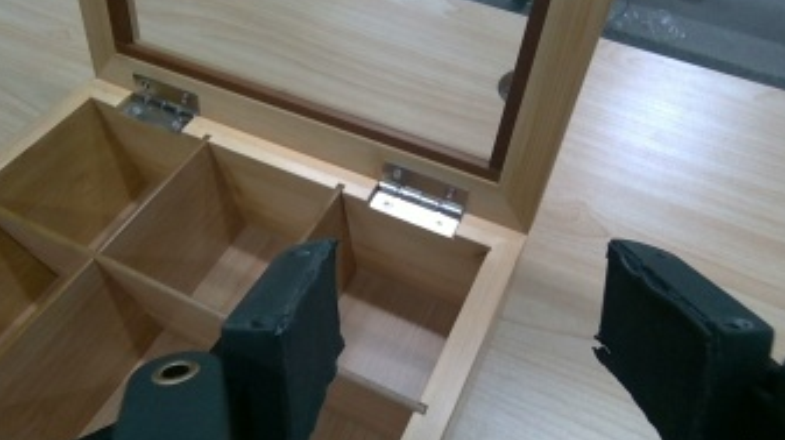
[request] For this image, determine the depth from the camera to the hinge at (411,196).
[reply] The camera is 21.2 cm from the hinge at (411,196).
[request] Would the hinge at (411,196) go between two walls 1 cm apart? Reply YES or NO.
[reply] NO
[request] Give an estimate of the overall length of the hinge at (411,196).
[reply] It's 3.8 cm long.
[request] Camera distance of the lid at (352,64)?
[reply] It's 37.5 cm away.
